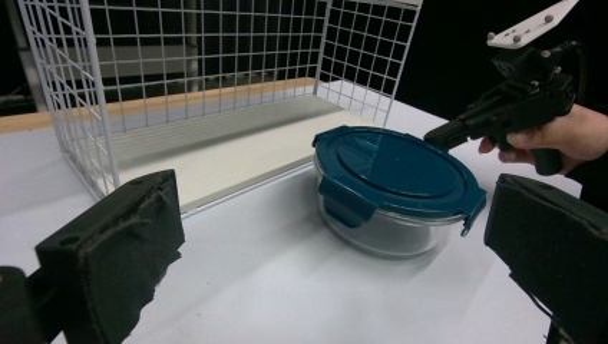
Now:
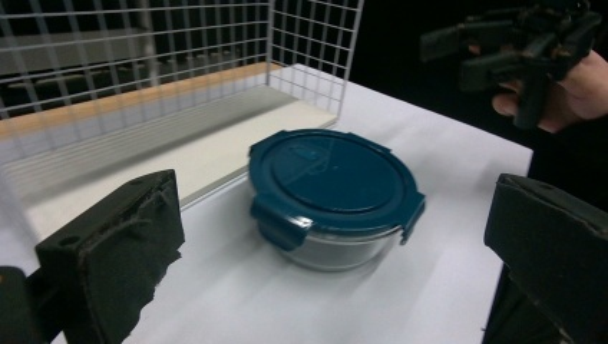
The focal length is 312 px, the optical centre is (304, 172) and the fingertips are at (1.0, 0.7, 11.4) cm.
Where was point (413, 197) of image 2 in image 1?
[475, 191]
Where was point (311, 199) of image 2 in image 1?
[378, 182]
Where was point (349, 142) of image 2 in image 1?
[406, 141]
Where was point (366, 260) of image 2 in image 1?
[424, 250]
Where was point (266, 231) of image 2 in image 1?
[332, 207]
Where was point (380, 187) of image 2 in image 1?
[441, 179]
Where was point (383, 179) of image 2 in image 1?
[443, 173]
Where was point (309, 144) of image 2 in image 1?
[369, 138]
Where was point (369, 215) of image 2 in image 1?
[433, 201]
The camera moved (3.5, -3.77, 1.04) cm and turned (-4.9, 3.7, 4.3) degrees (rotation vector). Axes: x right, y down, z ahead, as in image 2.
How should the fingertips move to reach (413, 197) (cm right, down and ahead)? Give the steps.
Match in image 1: (475, 191)
Lens distortion: small
Corrected for the turn = (475, 191) rotated by (4.9, -3.7, -4.3) degrees = (450, 152)
Parallax in y = 152 − 197 = -45 px
Pixels from centre = 152 − 172 = -20 px
Depth = (focal length × move down − pixels from centre × move ahead) ÷ parallax = (312 × (-3.77) − (-20) × 1.04) ÷ (-45) = (-1176.24 − (-20.8)) ÷ (-45) = -1155.44 ÷ (-45) = 25.7 cm
Right of the camera = (x − centre x) × depth ÷ focal length = (413 − 304) × 25.7 ÷ 312 = 9.0 cm
Down from the camera = (y − centre y) × depth ÷ focal length = (197 − 172) × 25.7 ÷ 312 = 2.1 cm
Offset = (right, down, depth) − fingertips = (9.0, 2.1, 25.7) − (1.0, 0.7, 11.4) = (8.0, 1.4, 14.3) cm
Would the fingertips close on that exact spot? no
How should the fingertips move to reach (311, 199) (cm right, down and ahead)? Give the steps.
Match in image 1: (378, 182)
Lens distortion: small
Corrected for the turn = (378, 182) rotated by (4.9, -3.7, -4.3) degrees = (357, 151)
Parallax in y = 151 − 199 = -48 px
Pixels from centre = 151 − 172 = -21 px
Depth = (focal length × move down − pixels from centre × move ahead) ÷ parallax = (312 × (-3.77) − (-21) × 1.04) ÷ (-48) = (-1176.24 − (-21.84)) ÷ (-48) = -1154.4 ÷ (-48) = 24.1 cm
Right of the camera = (x − centre x) × depth ÷ focal length = (311 − 304) × 24.1 ÷ 312 = 0.5 cm
Down from the camera = (y − centre y) × depth ÷ focal length = (199 − 172) × 24.1 ÷ 312 = 2.1 cm
Offset = (right, down, depth) − fingertips = (0.5, 2.1, 24.1) − (1.0, 0.7, 11.4) = (-0.5, 1.4, 12.7) cm
Would the fingertips close on that exact spot? no
